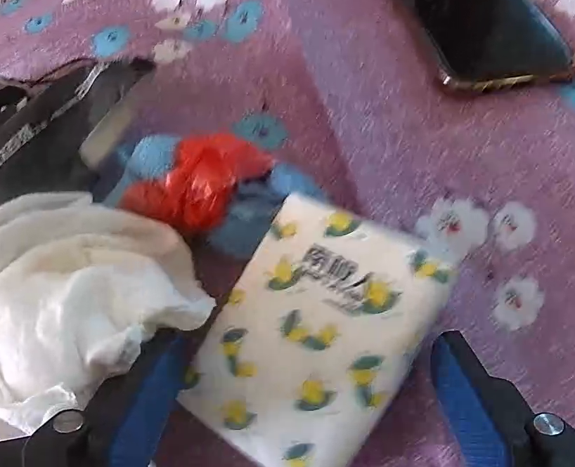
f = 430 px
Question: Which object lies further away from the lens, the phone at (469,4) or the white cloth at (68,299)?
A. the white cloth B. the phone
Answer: B

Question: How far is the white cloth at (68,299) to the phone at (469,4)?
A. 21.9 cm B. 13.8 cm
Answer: A

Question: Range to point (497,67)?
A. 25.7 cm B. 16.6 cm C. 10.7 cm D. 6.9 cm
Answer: B

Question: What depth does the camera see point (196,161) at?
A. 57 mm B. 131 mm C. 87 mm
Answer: B

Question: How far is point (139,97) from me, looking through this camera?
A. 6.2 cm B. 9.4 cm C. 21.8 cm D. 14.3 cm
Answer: D

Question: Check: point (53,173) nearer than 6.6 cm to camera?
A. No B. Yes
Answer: A

